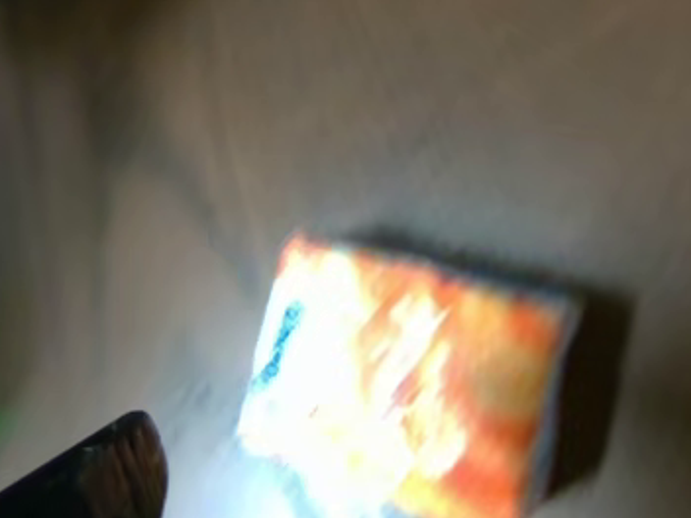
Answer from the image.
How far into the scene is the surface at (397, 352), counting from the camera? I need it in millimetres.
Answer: Roughly 145 mm.
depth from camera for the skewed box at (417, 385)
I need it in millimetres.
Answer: Roughly 142 mm.
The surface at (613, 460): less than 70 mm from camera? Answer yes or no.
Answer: No.
